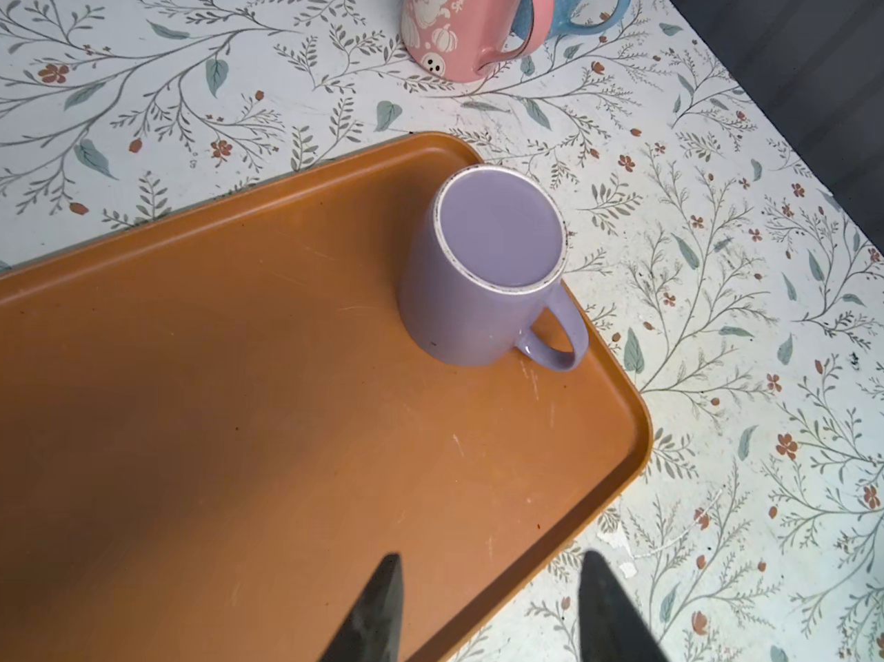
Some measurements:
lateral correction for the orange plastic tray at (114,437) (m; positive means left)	0.184
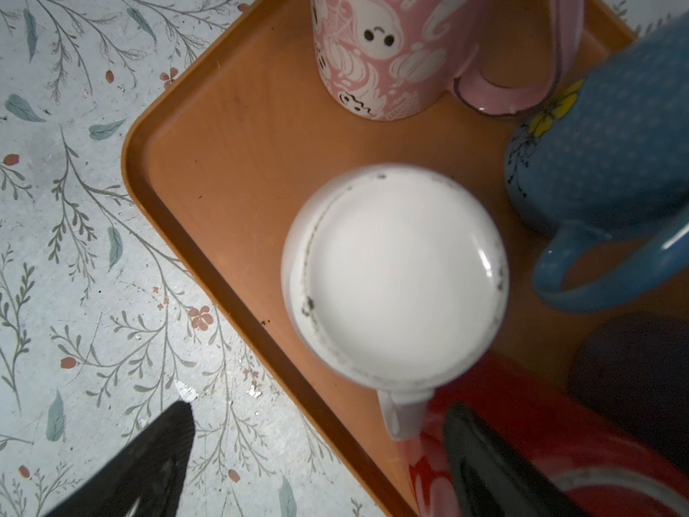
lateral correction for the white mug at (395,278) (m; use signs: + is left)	-0.020
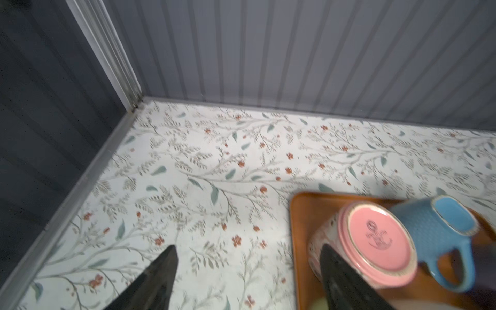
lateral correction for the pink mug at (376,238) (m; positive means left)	-0.149
